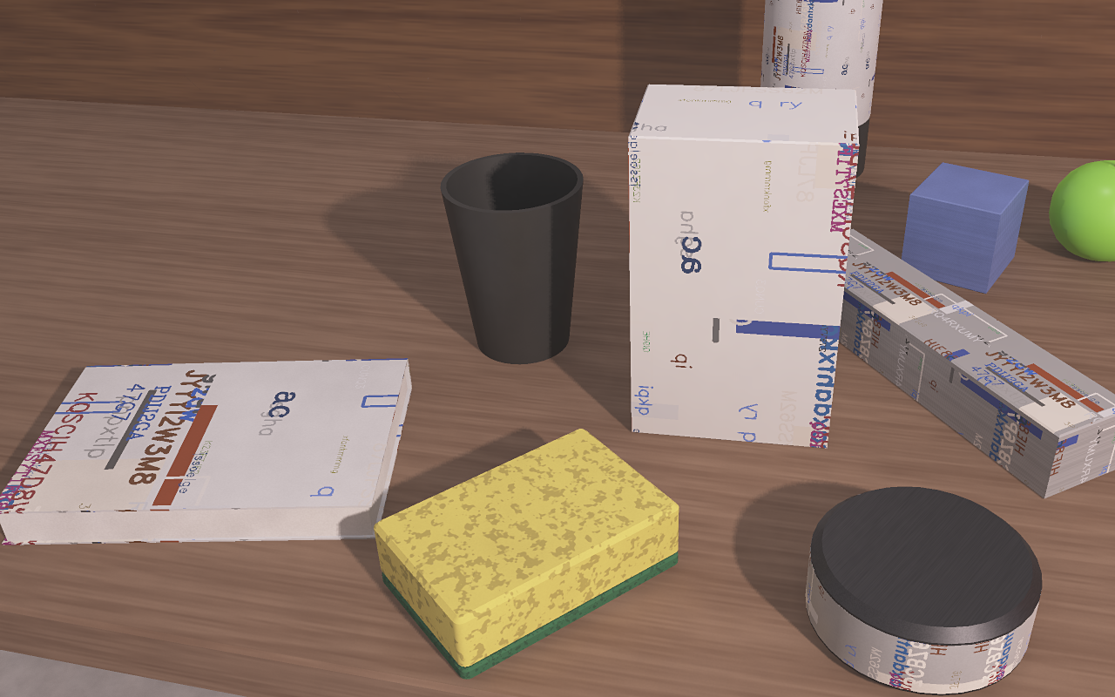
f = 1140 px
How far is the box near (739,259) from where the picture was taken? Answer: 49.7 cm
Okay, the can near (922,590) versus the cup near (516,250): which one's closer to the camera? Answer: the can
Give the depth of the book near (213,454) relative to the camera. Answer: 53.0 cm
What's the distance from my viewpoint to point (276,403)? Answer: 56.2 cm
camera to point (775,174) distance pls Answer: 47.2 cm
